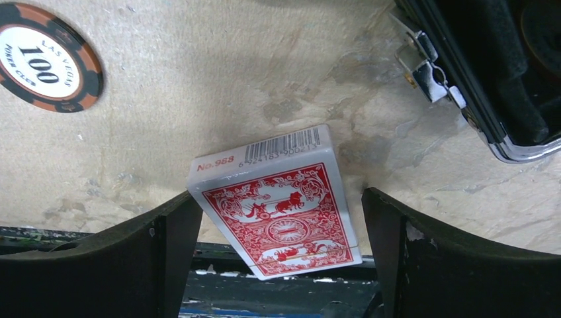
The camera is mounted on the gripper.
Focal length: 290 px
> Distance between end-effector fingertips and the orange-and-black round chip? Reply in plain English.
My estimate: 10.8cm.
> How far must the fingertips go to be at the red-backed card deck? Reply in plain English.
I'd put it at 2.8cm.
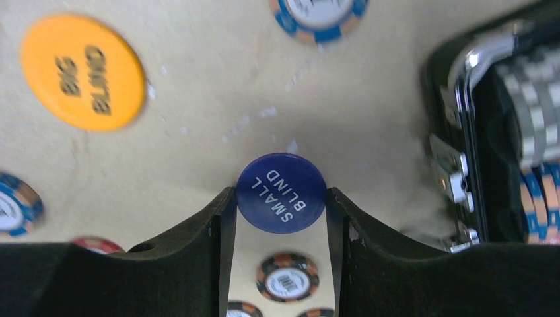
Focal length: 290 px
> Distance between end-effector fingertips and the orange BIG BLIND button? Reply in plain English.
My estimate: 10.6cm.
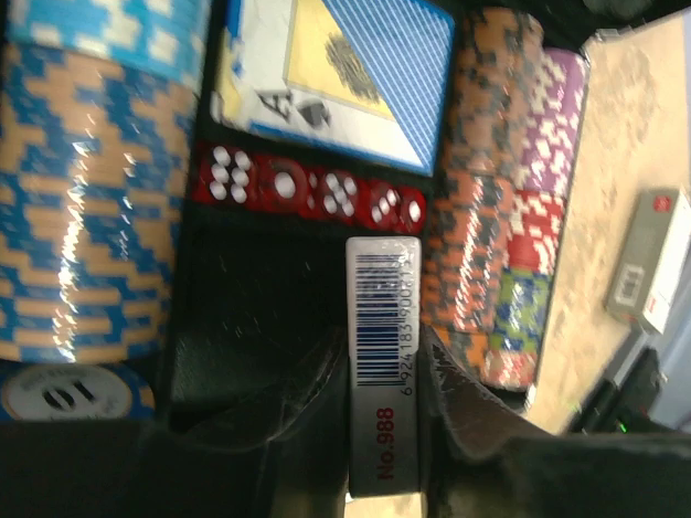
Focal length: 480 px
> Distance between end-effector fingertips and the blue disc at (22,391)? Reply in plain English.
My estimate: 9.2cm.
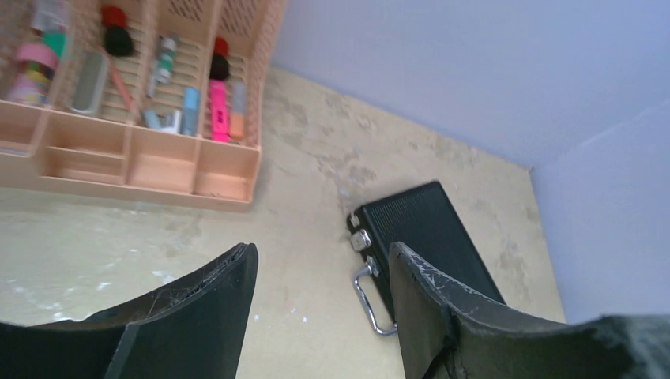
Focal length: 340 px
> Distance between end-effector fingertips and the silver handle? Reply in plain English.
My estimate: 41.9cm.
